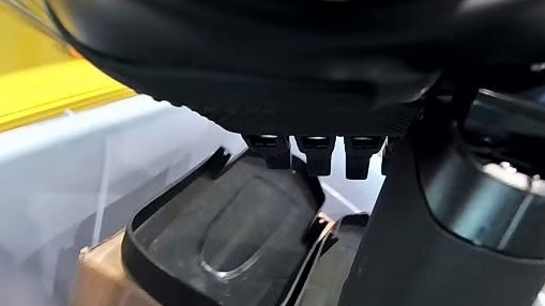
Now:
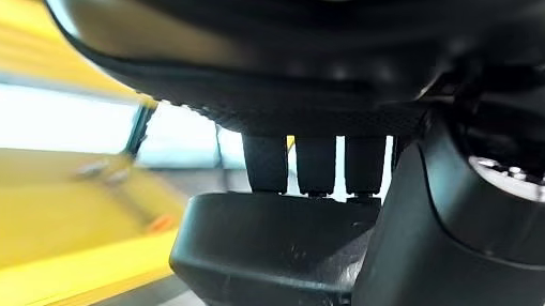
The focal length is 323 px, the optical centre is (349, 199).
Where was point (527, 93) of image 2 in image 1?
on the gripper
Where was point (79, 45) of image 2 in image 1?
on the gripper
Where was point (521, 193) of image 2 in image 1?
moved
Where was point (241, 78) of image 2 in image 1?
on the gripper
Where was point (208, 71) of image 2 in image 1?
on the gripper
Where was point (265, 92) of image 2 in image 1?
on the gripper
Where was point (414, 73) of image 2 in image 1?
on the gripper
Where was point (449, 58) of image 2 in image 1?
on the gripper
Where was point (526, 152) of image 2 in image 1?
on the gripper
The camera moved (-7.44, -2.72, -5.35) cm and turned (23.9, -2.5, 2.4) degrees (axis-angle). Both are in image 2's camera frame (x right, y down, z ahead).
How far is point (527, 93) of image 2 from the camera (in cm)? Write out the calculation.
Same point in image 1: it moves with the camera, so can't triangulate
Depth ≈ 6.9 cm
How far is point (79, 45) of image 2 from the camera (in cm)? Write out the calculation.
Same point in image 1: it moves with the camera, so can't triangulate
Depth ≈ 5.9 cm
